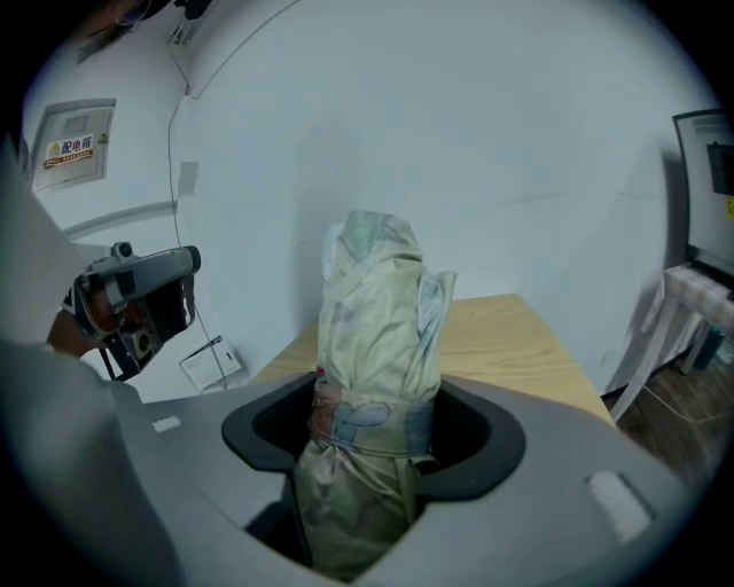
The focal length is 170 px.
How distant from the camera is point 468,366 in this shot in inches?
9.57

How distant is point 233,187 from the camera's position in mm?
548

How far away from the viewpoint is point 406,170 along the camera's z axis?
373 mm

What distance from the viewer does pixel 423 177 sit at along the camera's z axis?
0.37 meters

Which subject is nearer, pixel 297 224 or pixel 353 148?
pixel 353 148

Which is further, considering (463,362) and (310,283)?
(310,283)

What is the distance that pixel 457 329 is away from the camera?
336 millimetres

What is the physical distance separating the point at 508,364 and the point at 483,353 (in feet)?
0.15

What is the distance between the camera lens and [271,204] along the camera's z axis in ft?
1.72

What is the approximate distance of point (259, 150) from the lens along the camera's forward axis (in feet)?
1.50

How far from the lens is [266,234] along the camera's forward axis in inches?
22.78

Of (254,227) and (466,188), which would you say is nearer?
(466,188)

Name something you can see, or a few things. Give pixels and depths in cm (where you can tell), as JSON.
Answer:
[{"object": "folded pale green umbrella", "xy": [374, 378]}, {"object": "small wooden table", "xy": [515, 344], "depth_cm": 24.2}]

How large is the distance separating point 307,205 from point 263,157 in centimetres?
27.8

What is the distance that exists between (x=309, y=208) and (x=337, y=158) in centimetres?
16.9

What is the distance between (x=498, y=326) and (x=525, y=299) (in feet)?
0.65

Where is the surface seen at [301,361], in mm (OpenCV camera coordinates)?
(-155, 164, 366)

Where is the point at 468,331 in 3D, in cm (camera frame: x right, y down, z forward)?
(20.1, 8.4, 31.7)
